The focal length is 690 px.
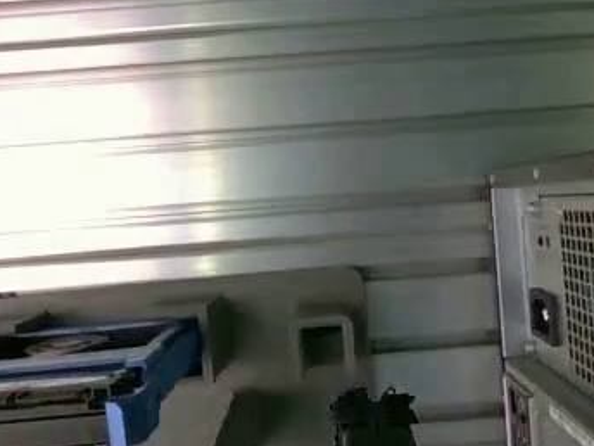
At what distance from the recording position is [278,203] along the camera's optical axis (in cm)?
37.5

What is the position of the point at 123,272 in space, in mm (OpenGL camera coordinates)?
(-94, -26, -377)

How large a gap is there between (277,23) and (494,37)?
0.121 meters

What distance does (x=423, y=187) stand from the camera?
14.66 inches

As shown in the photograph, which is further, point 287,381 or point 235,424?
point 287,381

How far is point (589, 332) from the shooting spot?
0.903 feet

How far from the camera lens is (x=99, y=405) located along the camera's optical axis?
0.224 m

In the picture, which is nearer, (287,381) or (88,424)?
(88,424)

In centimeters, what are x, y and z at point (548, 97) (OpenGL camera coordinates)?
(13.9, 6.9, -36.9)

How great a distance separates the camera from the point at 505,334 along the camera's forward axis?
36.2 cm

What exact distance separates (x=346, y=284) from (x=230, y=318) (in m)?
0.065

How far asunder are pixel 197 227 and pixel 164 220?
0.018 meters

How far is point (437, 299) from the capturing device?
1.227 ft

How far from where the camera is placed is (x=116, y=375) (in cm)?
23.8

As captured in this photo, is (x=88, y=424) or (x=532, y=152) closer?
(x=88, y=424)

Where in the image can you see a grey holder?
[290,358]

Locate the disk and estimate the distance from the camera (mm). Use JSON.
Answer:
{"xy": [33, 395], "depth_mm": 226}

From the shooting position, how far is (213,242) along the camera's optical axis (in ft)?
1.234

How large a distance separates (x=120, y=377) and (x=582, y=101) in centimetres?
28.2
